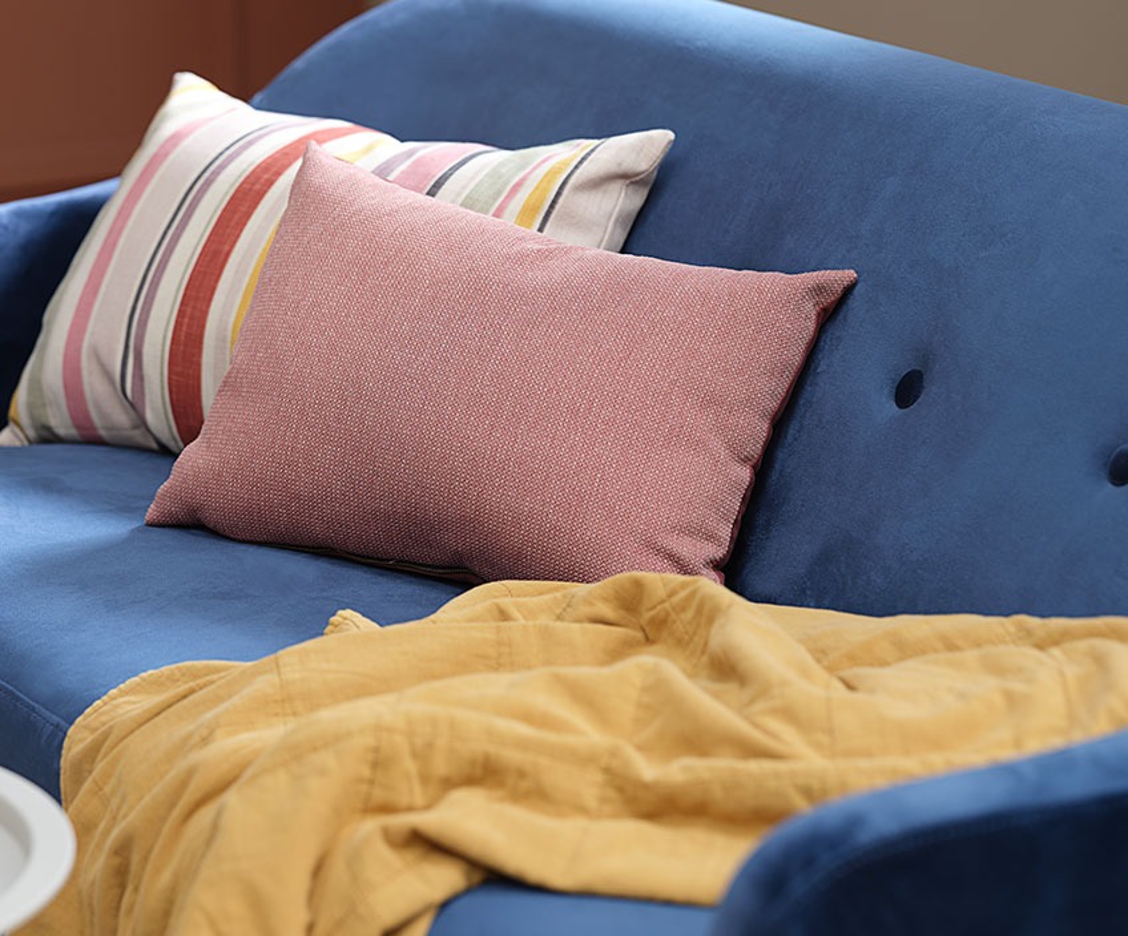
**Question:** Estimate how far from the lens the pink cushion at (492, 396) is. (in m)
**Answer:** approximately 1.91 metres

